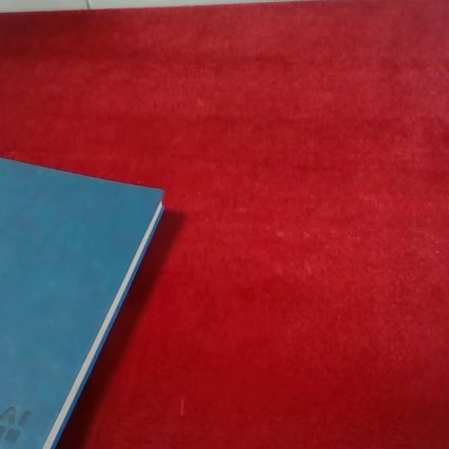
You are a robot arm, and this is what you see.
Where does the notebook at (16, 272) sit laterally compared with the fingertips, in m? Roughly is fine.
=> 0.12m left, roughly.
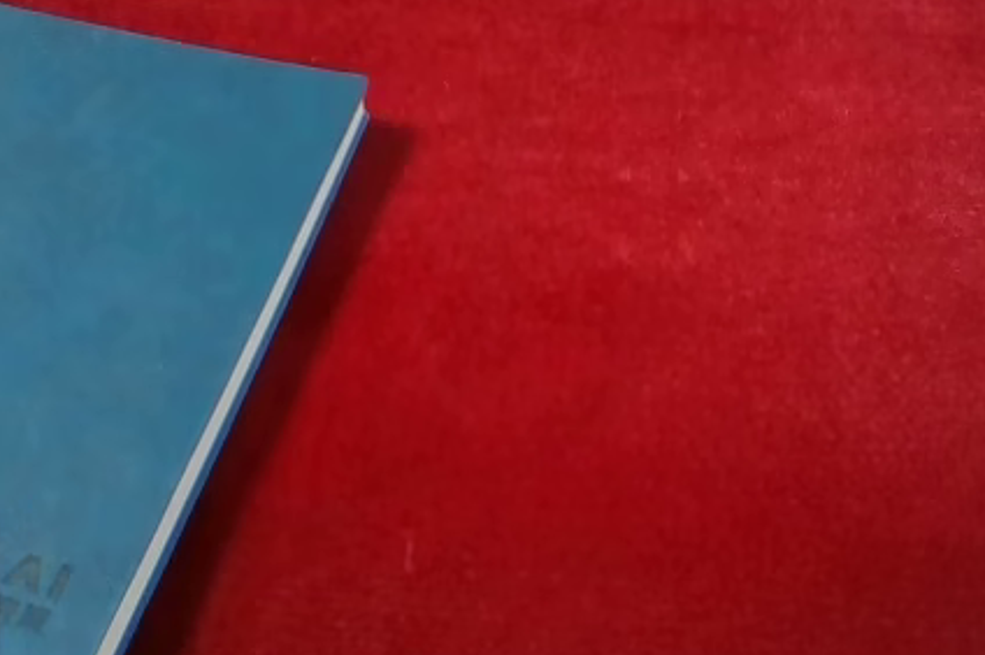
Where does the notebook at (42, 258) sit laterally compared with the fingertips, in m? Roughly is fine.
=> 0.12m left, roughly.
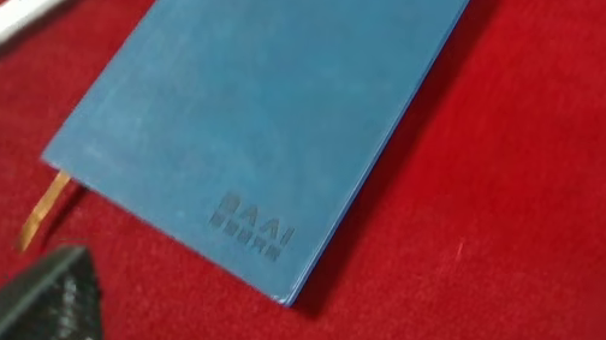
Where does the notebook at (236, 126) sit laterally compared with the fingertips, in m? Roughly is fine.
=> 0.06m left, roughly.
